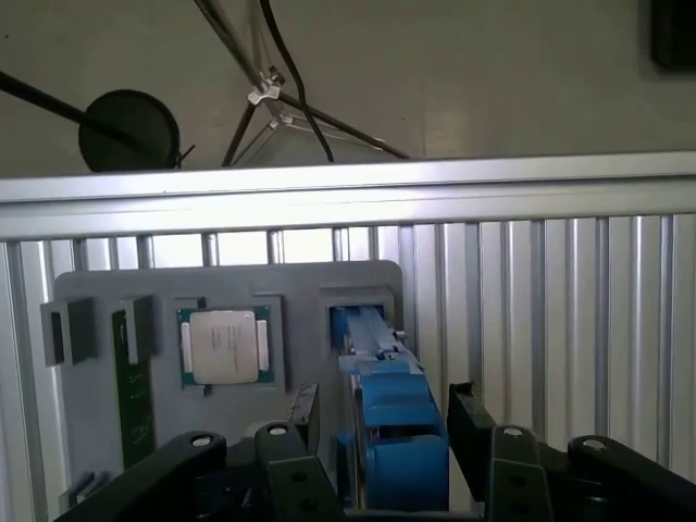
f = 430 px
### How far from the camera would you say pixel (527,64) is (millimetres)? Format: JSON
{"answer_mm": 1046}

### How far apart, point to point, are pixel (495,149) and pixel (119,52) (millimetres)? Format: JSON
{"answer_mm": 942}

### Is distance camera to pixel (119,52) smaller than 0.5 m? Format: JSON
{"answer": false}

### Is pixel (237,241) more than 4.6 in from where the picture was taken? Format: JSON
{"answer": true}

